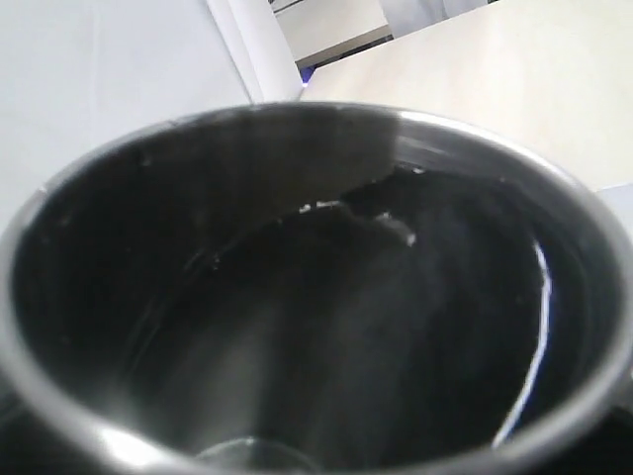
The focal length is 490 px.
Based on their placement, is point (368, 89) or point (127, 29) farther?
point (368, 89)

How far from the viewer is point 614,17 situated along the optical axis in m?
0.572

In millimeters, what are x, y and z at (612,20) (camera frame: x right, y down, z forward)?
(346, -226, 569)

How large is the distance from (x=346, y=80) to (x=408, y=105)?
0.705 ft

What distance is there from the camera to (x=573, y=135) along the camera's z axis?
1.446 ft

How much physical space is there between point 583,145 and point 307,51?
0.796 meters

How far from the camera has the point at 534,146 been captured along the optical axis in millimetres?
453

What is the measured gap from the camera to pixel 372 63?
835mm

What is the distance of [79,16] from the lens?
0.506m

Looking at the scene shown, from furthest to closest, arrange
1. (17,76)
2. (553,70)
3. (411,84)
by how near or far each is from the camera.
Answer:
1. (411,84)
2. (553,70)
3. (17,76)

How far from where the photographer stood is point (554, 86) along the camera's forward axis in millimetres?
517

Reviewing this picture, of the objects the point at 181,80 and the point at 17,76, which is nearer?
the point at 17,76

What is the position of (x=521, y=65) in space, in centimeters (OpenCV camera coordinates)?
(24.7, -17.8, 58.5)

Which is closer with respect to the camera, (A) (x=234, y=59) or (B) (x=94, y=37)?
(B) (x=94, y=37)

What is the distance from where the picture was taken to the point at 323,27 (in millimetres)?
1207

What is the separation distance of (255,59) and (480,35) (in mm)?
342

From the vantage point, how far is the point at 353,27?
3.561 feet

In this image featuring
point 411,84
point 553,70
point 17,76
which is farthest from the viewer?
point 411,84

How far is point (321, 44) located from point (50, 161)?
771 millimetres

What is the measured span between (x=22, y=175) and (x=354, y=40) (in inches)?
30.22

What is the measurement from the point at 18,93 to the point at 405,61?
1.785 feet

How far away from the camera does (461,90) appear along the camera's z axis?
60.8 cm

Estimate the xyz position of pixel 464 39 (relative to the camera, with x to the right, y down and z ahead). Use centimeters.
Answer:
(22.3, -26.2, 73.1)
